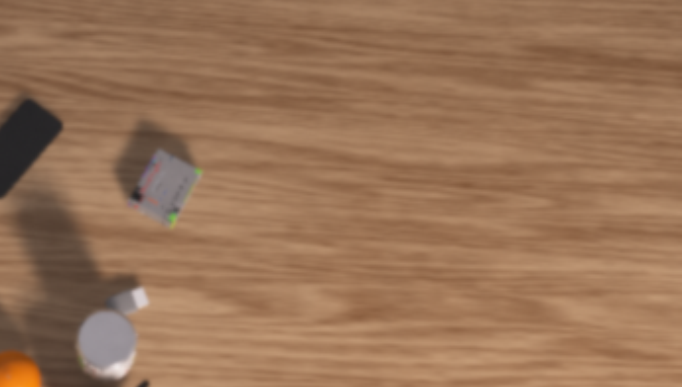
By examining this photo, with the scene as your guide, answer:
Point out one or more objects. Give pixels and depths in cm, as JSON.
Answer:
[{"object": "box", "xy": [164, 188], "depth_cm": 143.6}]

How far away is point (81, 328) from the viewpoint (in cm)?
127.6

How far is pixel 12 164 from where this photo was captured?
1422 mm

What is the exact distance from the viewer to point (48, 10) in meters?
1.509

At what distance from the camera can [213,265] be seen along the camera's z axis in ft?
4.751
